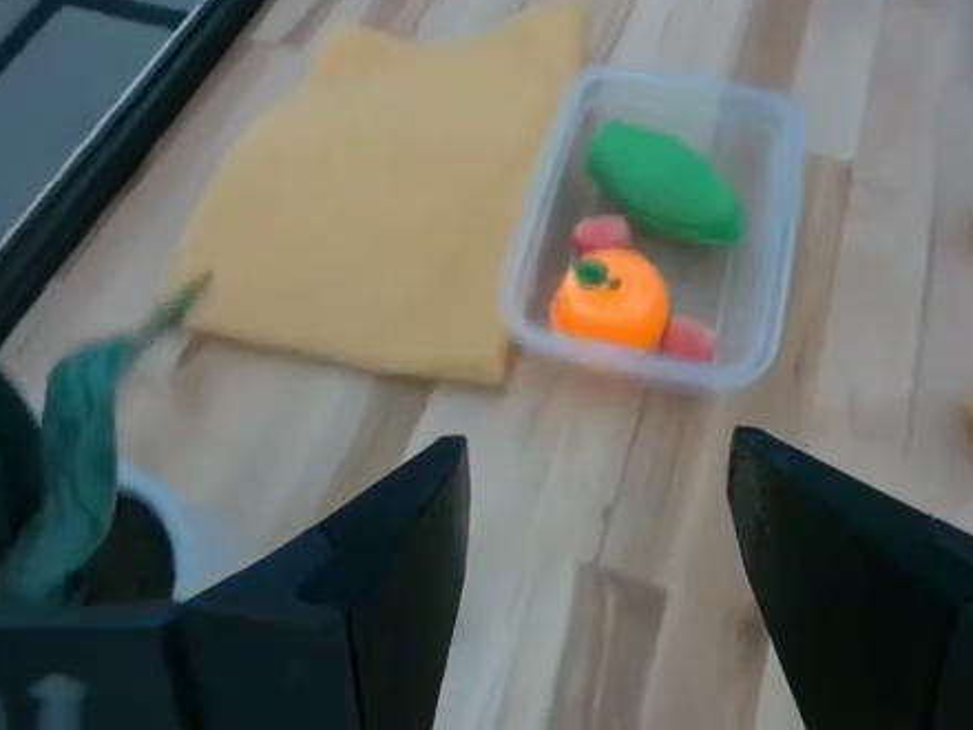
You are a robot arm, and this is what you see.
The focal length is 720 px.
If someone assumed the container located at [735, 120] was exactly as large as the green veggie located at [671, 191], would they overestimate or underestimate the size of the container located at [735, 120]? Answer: underestimate
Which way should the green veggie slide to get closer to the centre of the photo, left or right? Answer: left
